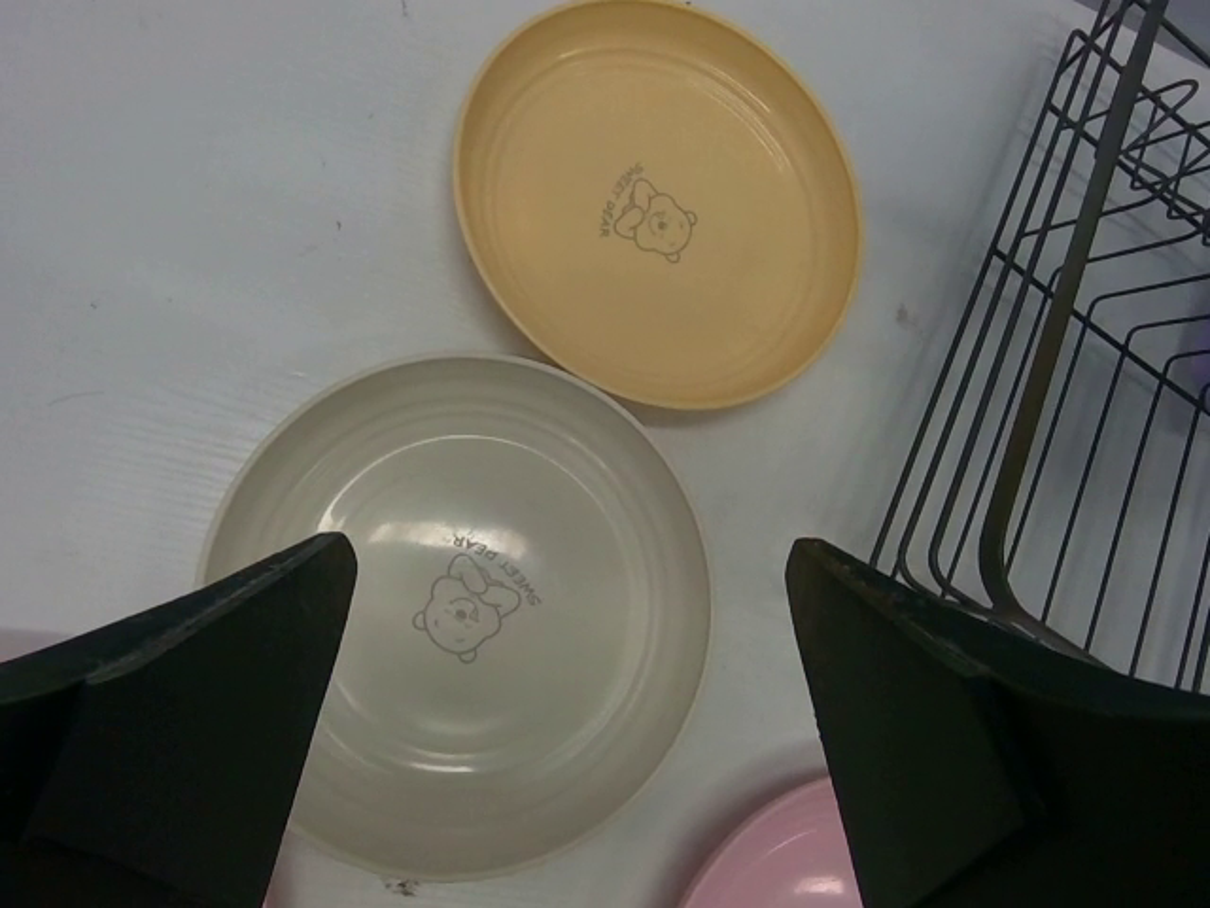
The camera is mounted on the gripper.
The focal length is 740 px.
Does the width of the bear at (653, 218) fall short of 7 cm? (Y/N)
Y
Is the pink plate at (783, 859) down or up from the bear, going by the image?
Down
